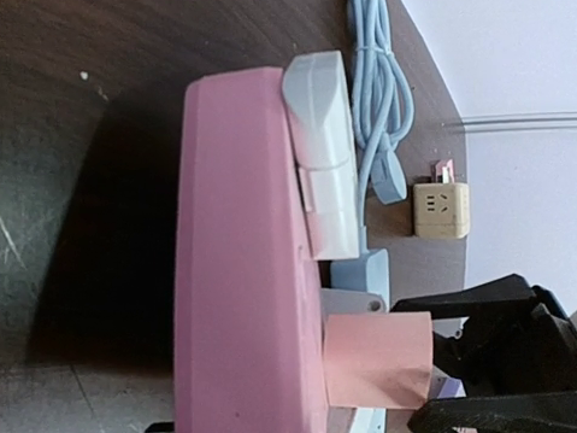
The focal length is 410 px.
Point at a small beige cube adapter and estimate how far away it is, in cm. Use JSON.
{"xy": [442, 205], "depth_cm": 38.3}
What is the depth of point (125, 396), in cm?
13.8
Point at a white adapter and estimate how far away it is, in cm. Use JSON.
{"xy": [313, 76], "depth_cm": 10.0}
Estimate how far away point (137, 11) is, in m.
0.14
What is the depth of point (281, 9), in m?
0.21
